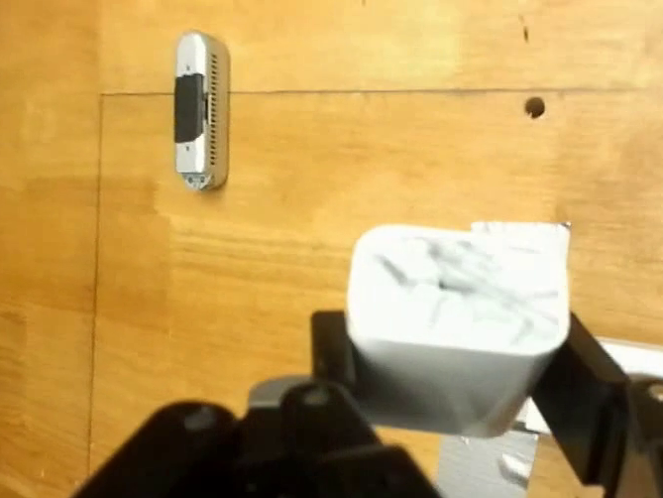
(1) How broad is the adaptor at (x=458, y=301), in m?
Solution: 0.043 m
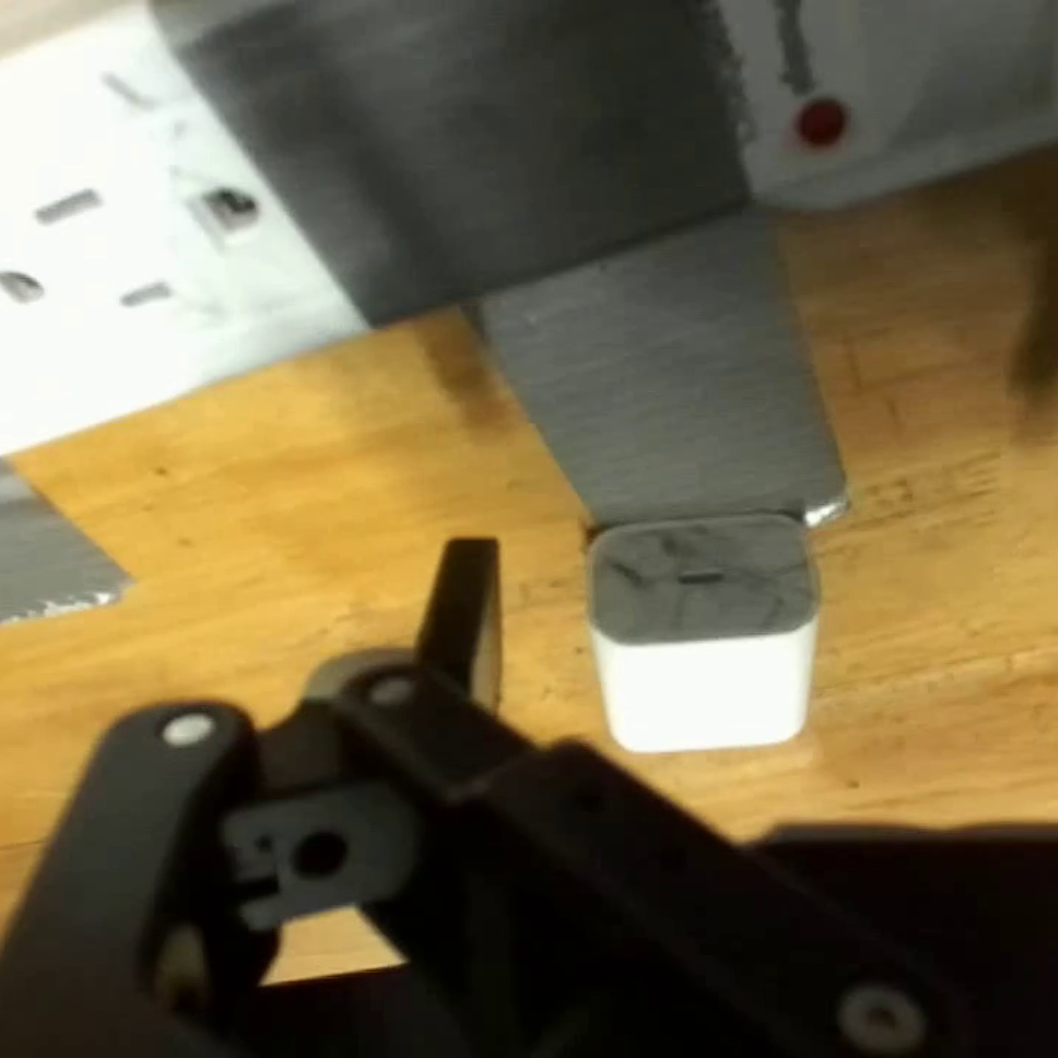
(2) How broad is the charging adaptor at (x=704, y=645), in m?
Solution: 0.040 m
